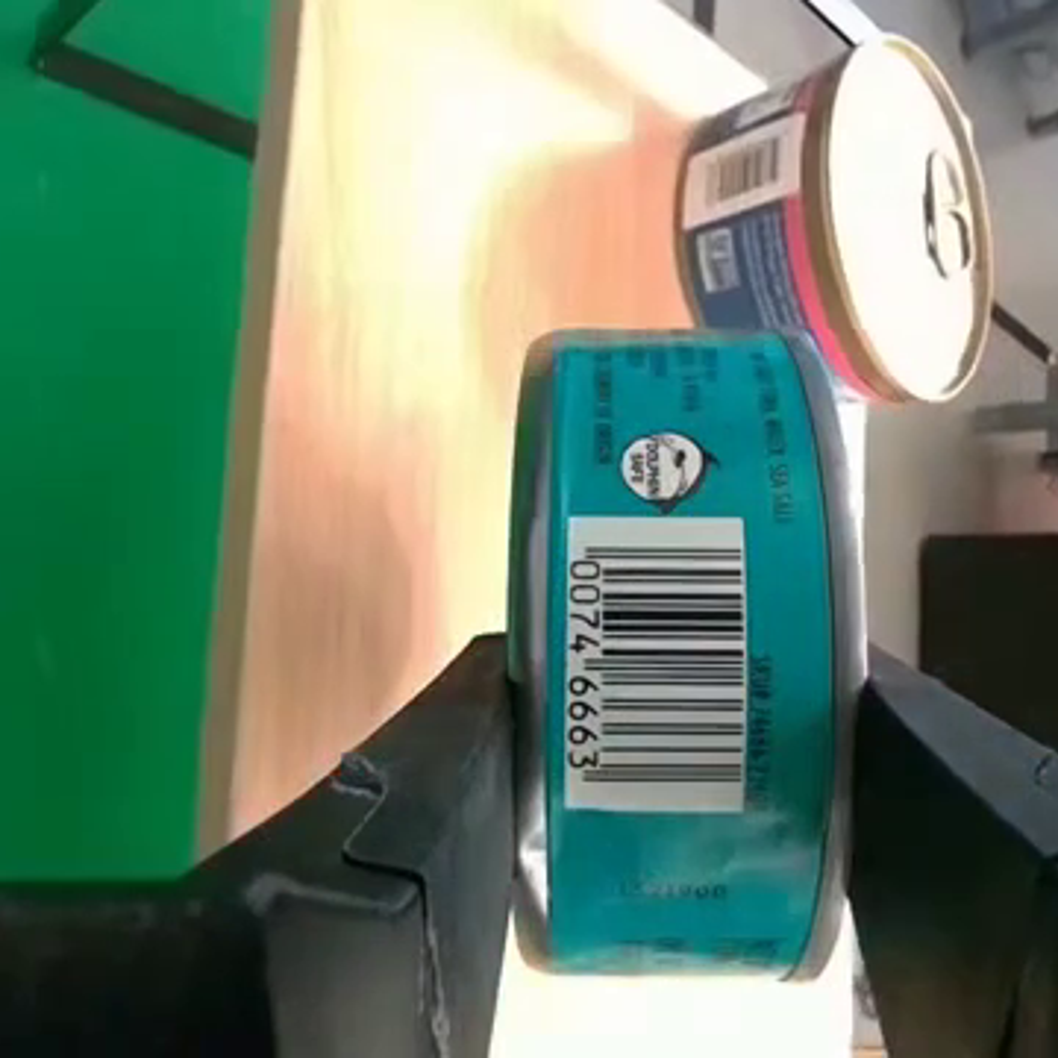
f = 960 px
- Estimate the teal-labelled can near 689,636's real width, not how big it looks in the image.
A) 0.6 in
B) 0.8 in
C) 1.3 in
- C
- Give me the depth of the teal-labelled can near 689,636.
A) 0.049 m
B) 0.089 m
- B
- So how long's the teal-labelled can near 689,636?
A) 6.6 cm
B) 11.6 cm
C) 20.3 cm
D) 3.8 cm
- A
